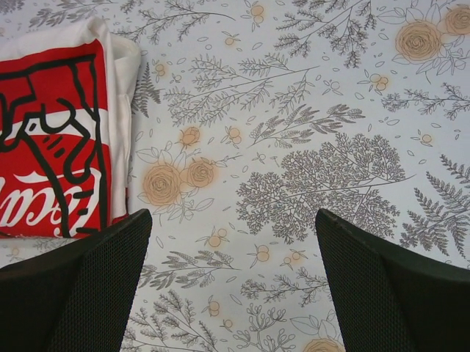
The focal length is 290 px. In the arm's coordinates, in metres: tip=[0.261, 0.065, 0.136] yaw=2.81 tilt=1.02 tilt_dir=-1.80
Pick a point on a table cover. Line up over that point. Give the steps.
Table cover: at (280, 110)
Spot straight below the gripper: (256, 217)
Gap right in the picture ≈ 0.025 m
Gap up in the picture ≈ 0.103 m
Picture right, in the arm's axes = (cos(yaw), sin(yaw)) = (cos(2.81), sin(2.81)) = (-0.946, 0.326)
Picture up, in the arm's axes = (-sin(yaw), cos(yaw)) = (-0.326, -0.946)
Move = gap right × picture right + gap up × picture up = 0.025 × (-0.946, 0.326) + 0.103 × (-0.326, -0.946) = (-0.057, -0.089) m
Target = tip + move = (0.261, 0.065) + (-0.057, -0.089) = (0.204, -0.024) m
Length of the move = √((-0.057)² + (-0.089)²) = 0.106 m
Lined up before the move (within 0.02 m)? 0.106 ≥ 0.02, so no
